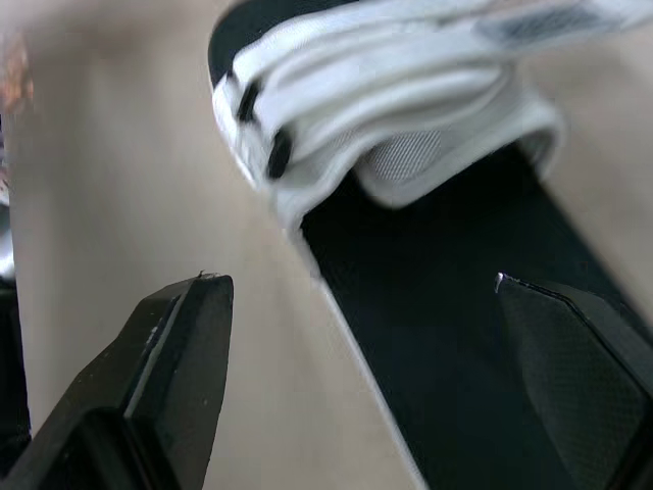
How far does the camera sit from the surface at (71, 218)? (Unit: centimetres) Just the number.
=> 20.4
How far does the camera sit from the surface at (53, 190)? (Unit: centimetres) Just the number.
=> 21.7
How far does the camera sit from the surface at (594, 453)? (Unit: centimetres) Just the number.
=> 6.4
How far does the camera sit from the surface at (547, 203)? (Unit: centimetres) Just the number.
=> 14.5
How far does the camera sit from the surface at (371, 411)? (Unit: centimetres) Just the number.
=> 13.2
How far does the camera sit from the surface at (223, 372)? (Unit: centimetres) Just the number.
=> 8.8
